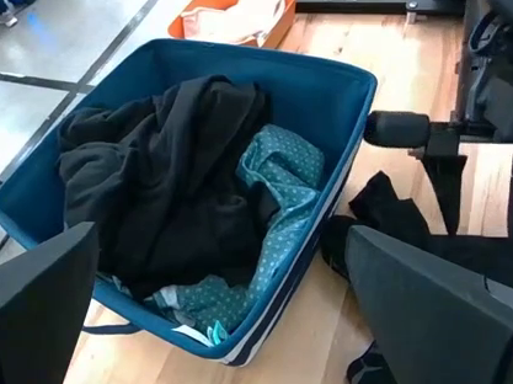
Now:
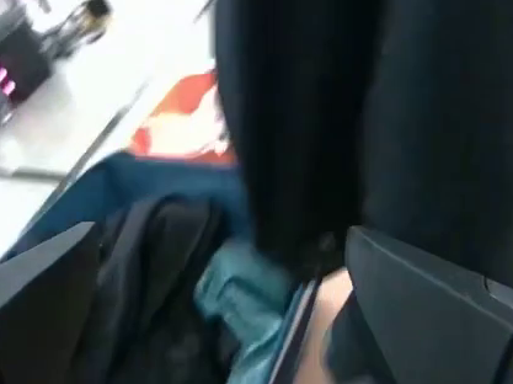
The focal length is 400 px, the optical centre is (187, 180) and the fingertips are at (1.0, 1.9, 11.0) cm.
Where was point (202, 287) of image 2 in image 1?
[246, 158]
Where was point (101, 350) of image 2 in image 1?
[155, 204]
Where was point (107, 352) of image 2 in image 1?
[161, 206]
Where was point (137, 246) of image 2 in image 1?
[187, 121]
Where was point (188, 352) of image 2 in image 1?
[235, 208]
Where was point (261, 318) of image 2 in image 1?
[298, 188]
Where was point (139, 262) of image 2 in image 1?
[191, 132]
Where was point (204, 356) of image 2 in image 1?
[247, 213]
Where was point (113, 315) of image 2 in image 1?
[167, 176]
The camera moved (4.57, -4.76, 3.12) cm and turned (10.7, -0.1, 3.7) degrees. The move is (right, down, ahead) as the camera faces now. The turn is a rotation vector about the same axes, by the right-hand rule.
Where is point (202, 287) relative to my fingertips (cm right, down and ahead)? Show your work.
Same point in image 1: (246, 158)
Lens distortion: small
With the camera's turn undone = (246, 158) rotated by (-10.7, 0.1, -3.7) degrees = (248, 229)
Shift in y = 229 - 287 = -58 px
Pixels from centre = 229 - 180 = 49 px
Depth = (focal length × move down - pixels from centre × move ahead) / shift = (400 × (-4.76) - 49 × 3.12) / (-58) = (-1904 - 152.88) / (-58) = -2056.88 / (-58) = 35.5 cm
Right of the camera = (x - centre x) × depth / focal length = (202 - 187) × 35.5 / 400 = 1.3 cm
Down from the camera = (y - centre y) × depth / focal length = (287 - 180) × 35.5 / 400 = 9.5 cm
Offset = (right, down, depth) - fingertips = (1.3, 9.5, 35.5) - (1.0, 1.9, 11.0) = (0.3, 7.6, 24.5) cm
Between the fingers? no
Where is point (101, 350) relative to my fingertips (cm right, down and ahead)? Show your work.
Same point in image 1: (155, 204)
Lens distortion: small
With the camera's turn undone = (155, 204) rotated by (-10.7, 0.1, -3.7) degrees = (159, 283)
Shift in y = 283 - 350 = -67 px
Pixels from centre = 283 - 180 = 103 px
Depth = (focal length × move down - pixels from centre × move ahead) / shift = (400 × (-4.76) - 103 × 3.12) / (-67) = (-1904 - 321.36) / (-67) = -2225.36 / (-67) = 33.2 cm
Right of the camera = (x - centre x) × depth / focal length = (101 - 187) × 33.2 / 400 = -7.1 cm
Down from the camera = (y - centre y) × depth / focal length = (350 - 180) × 33.2 / 400 = 14.1 cm
Offset = (right, down, depth) - fingertips = (-7.1, 14.1, 33.2) - (1.0, 1.9, 11.0) = (-8.1, 12.2, 22.2) cm
Between the fingers? no
